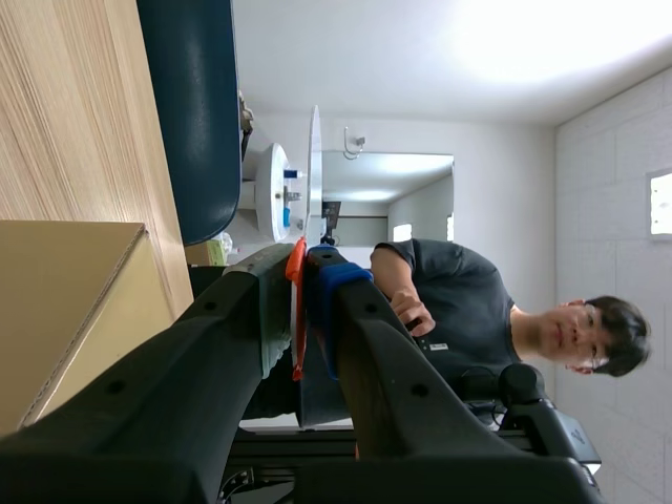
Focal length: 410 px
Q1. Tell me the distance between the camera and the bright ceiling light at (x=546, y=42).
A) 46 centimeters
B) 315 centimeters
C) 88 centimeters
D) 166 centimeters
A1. D)

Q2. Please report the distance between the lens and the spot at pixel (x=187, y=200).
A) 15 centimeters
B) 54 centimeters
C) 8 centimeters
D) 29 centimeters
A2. B)

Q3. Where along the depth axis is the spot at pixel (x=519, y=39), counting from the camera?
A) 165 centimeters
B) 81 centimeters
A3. A)

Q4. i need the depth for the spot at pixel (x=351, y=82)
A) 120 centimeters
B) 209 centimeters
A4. B)

